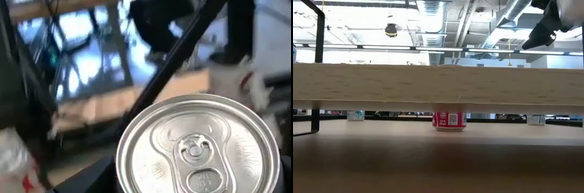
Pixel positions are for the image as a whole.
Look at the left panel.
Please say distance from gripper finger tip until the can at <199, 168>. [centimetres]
2.4 cm
